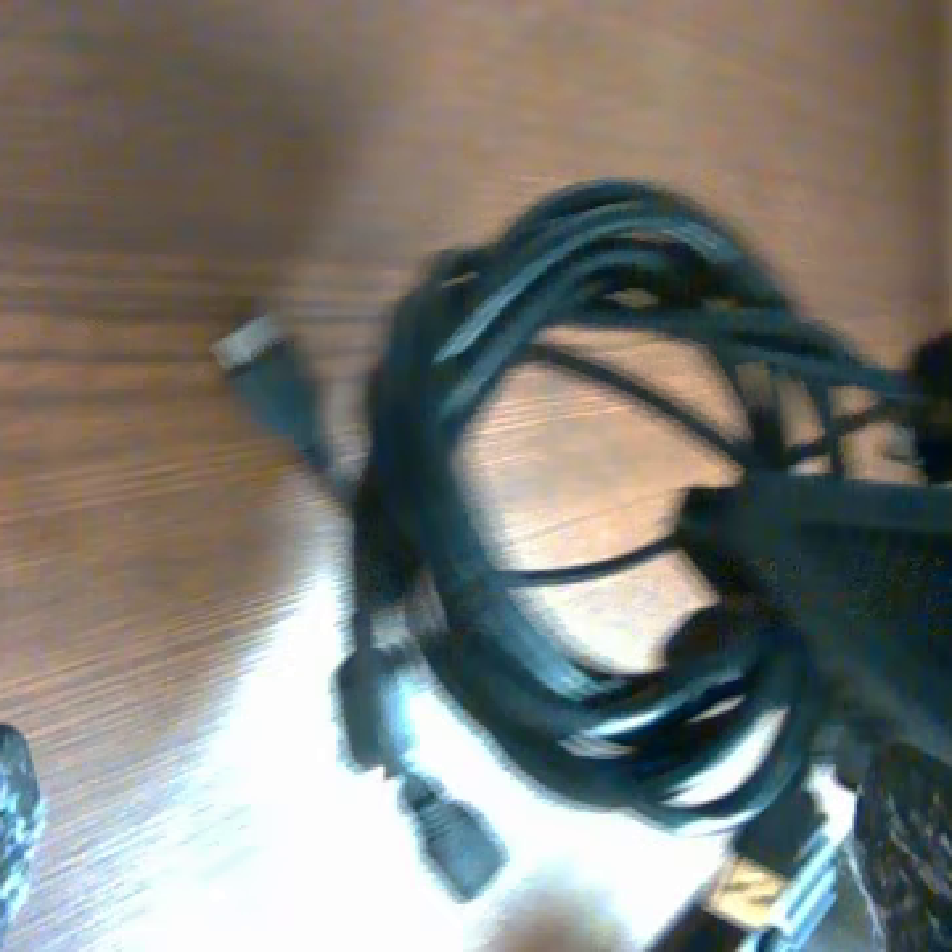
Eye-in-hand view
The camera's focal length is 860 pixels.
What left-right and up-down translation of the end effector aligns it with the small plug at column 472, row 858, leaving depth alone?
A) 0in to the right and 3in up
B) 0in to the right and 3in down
B)
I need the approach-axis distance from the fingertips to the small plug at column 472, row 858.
2in
